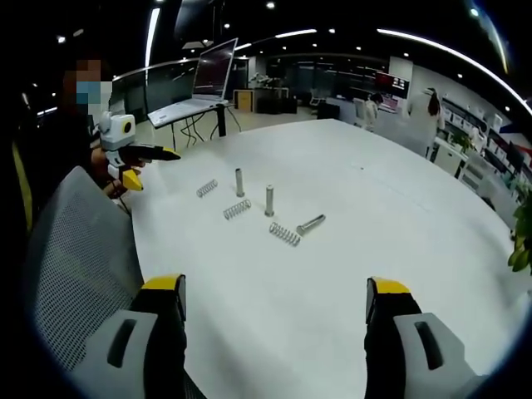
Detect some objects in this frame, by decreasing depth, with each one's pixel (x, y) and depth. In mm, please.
1. wooden cabinet: [243, 99]; 4634 mm
2. black monitor: [395, 86]; 1968 mm
3. laptop: [214, 66]; 498 mm
4. metal spring: [209, 186]; 381 mm
5. metal bolt: [240, 192]; 349 mm
6. metal spring: [243, 206]; 331 mm
7. metal bolt: [269, 211]; 308 mm
8. metal bolt: [302, 229]; 279 mm
9. metal spring: [293, 238]; 274 mm

